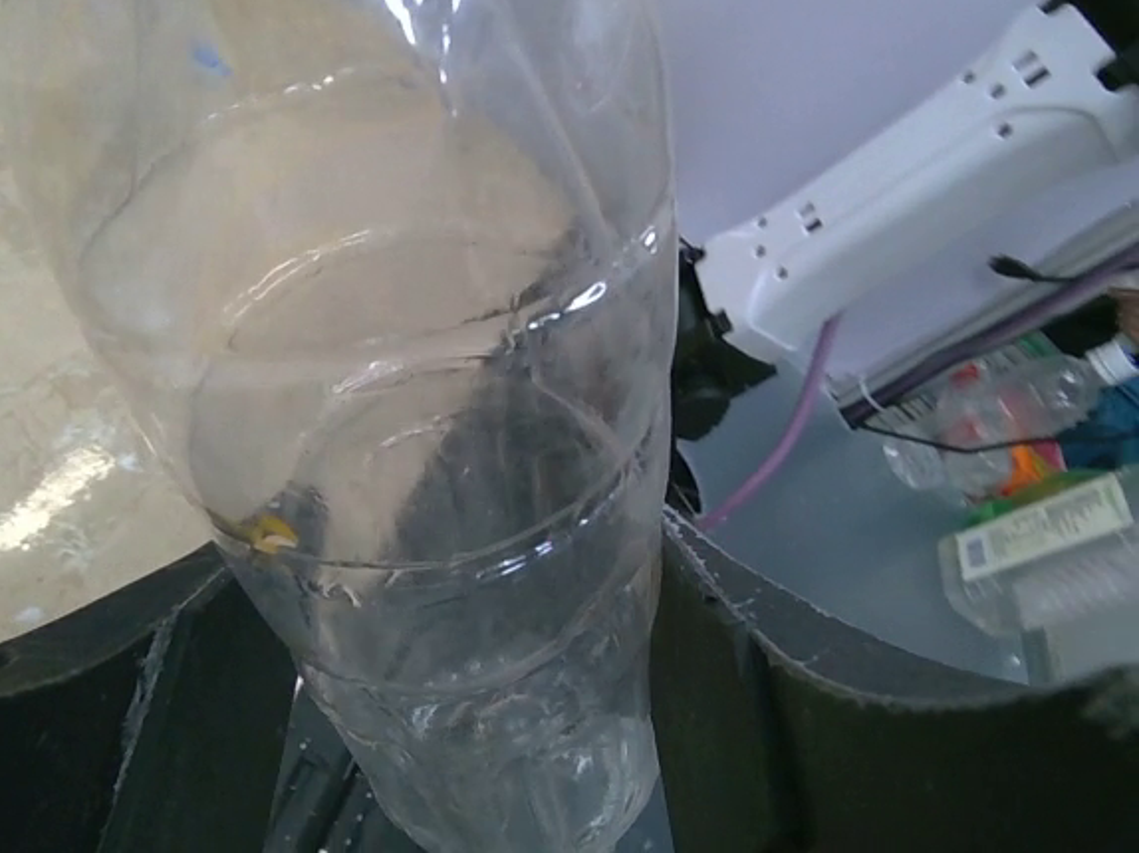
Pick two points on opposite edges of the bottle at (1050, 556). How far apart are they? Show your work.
True size ≈ 10.2 cm
Opposite edges: (1034, 503), (1069, 619)
Size in the image = √((1069 − 1034)² + (619 − 503)²) = 121 px
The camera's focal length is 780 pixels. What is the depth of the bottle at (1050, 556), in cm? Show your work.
Depth = focal length × true size ÷ size in the image = 780 × 10.2 ÷ 121 = 65.8 cm
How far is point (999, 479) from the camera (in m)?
0.791
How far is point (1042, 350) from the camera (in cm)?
67.8
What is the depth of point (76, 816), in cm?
6.4
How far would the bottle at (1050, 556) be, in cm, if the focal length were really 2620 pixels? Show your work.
Depth = focal length × true size ÷ size in the image = 2620 × 10.2 ÷ 121 = 220.9 cm
